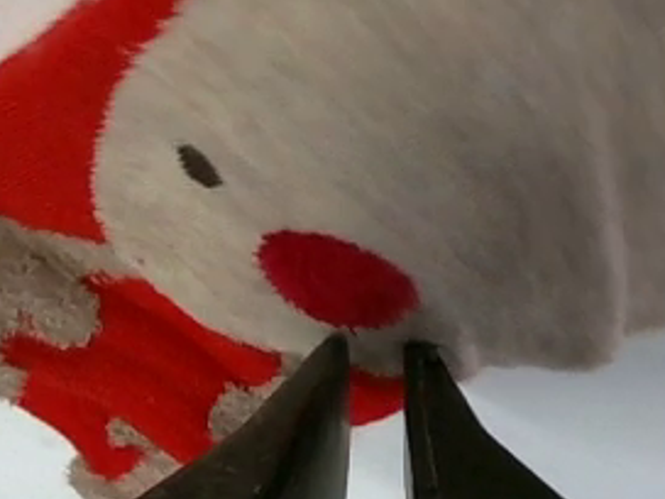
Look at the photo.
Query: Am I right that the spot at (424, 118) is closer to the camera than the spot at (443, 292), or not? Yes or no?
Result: yes
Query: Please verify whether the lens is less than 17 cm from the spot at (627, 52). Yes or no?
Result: yes
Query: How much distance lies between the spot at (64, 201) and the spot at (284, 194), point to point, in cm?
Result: 3.3
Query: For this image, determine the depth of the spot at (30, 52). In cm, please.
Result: 12.3
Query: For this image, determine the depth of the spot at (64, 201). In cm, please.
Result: 13.8
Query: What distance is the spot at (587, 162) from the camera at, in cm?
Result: 11.9
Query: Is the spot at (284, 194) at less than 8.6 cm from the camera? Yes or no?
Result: no
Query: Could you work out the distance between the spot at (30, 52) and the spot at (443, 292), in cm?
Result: 6.3
